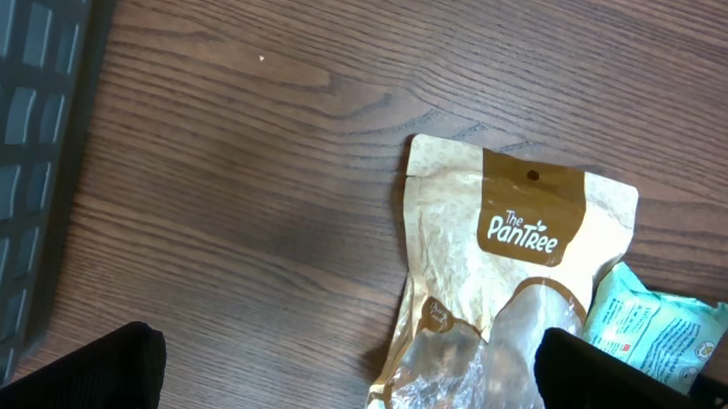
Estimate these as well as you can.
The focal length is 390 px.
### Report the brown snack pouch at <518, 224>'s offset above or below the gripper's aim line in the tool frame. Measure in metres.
Move 0.036m down.

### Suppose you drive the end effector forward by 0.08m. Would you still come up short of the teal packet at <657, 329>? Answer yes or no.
Yes

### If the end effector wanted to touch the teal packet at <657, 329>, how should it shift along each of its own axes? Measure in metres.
It's 0.195m to the right, 0.101m down and 0.113m forward in the gripper's frame.

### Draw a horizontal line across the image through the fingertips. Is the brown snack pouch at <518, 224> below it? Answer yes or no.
No.

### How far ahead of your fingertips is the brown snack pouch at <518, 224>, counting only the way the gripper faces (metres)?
0.130m in the pointing direction.

